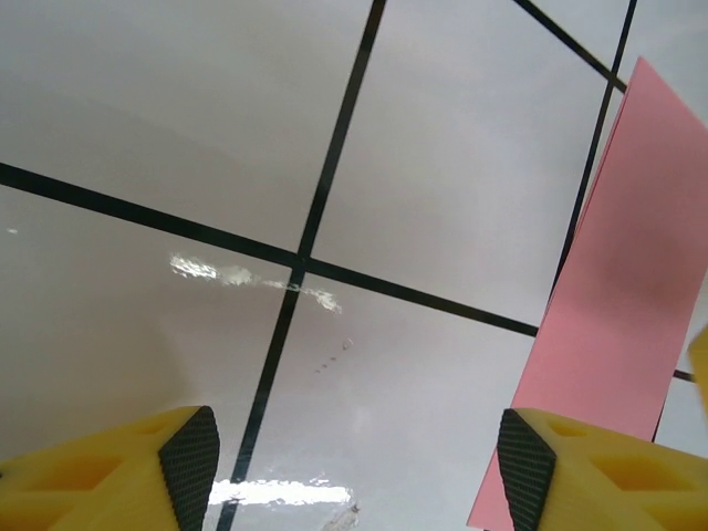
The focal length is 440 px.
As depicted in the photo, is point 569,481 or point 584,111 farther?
point 584,111

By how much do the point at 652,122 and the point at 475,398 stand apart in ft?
0.449

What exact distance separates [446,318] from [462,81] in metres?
0.072

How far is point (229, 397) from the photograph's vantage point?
0.108 meters

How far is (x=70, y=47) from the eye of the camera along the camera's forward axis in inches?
3.36

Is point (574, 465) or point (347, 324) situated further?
point (347, 324)

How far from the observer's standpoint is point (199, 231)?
10.1cm

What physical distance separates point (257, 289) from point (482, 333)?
0.260 feet

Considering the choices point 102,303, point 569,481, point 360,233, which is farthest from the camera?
point 360,233

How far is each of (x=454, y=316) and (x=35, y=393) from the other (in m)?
0.110

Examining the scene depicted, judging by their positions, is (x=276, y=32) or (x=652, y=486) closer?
(x=652, y=486)

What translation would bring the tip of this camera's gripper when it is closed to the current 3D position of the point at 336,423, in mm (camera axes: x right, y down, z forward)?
(-6, 10, 30)

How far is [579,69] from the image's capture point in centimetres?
15.5

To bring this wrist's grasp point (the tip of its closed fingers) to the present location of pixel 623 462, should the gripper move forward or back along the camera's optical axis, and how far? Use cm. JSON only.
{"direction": "back", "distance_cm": 2.4}

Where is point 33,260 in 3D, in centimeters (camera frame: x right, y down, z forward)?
(-6.3, -0.2, 8.6)

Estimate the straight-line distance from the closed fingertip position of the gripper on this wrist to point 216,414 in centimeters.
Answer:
3.7

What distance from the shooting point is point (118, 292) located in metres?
0.094

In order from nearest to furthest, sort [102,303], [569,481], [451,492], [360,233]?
[569,481], [102,303], [360,233], [451,492]

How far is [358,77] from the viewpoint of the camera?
115mm

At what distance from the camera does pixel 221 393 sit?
0.107m

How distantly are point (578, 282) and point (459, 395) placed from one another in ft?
0.220

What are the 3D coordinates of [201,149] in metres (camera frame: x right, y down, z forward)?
(-0.034, -0.027, 0.099)

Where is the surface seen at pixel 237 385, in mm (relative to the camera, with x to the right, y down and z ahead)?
(-29, 29, 109)

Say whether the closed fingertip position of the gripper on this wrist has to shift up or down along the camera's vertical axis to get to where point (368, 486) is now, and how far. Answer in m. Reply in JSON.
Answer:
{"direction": "down", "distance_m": 0.032}

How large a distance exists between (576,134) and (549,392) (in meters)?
0.097

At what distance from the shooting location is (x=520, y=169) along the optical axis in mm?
146

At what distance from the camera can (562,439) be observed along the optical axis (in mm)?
74
